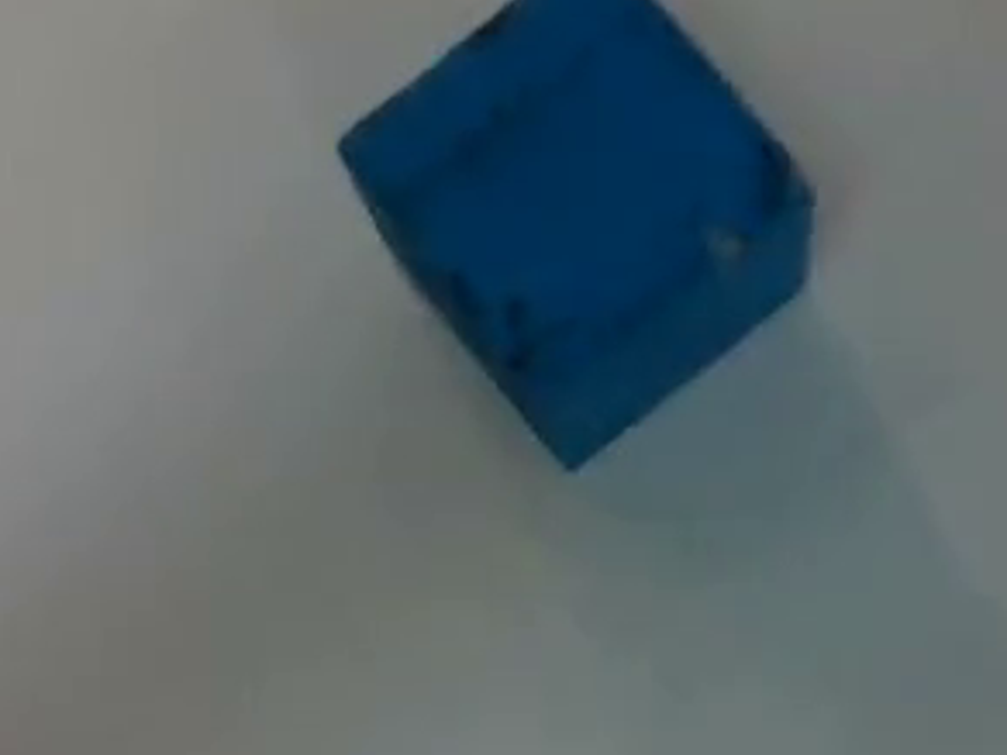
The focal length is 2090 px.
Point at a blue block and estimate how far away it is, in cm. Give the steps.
Pixel: (584, 198)
Endpoints: (462, 44), (712, 357)
Apparent span = sqrt((712 - 462)^2 + (357 - 44)^2) = 401 px
Physical span: about 6.1 cm
Depth = focal length * physical span / apparent span = 2090 * 6.1 / 401 = 31.8 cm
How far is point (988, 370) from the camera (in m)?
0.33
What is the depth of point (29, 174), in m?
0.35
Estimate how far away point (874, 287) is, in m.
0.34
